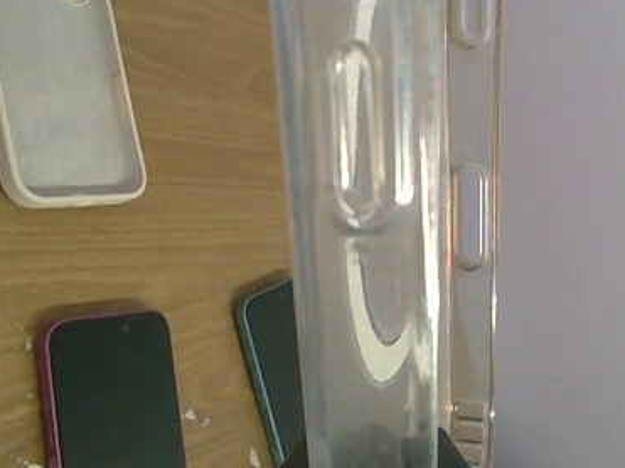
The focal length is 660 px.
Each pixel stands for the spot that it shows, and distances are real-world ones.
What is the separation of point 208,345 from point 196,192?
0.092m

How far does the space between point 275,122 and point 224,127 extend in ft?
0.190

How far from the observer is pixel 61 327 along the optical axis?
11.93 inches

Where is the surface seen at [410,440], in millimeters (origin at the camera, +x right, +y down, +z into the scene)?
(12, 26, 83)

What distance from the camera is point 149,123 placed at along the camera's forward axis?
383mm

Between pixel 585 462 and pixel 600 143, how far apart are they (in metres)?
0.356

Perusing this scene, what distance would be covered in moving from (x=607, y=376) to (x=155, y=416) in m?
0.542

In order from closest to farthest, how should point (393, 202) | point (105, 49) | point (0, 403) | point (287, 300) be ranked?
point (393, 202), point (0, 403), point (105, 49), point (287, 300)

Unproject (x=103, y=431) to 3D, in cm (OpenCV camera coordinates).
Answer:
(-9.5, 9.1, 31.1)

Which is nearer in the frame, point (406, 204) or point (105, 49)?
point (406, 204)

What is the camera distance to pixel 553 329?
72.5 cm

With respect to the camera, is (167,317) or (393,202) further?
(167,317)

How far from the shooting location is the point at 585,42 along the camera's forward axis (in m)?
0.694

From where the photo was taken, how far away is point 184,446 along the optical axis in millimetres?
347

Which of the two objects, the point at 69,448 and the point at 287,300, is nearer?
the point at 69,448

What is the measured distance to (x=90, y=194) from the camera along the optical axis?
335 millimetres

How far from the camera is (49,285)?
1.024 feet

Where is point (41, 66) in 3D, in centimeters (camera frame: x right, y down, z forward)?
(-12.9, -8.0, 32.7)

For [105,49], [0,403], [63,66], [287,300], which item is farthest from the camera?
[287,300]

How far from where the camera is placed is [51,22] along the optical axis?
1.105ft

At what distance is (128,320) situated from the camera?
1.092ft

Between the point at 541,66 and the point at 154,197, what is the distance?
0.514 meters

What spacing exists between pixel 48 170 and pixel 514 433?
0.626m
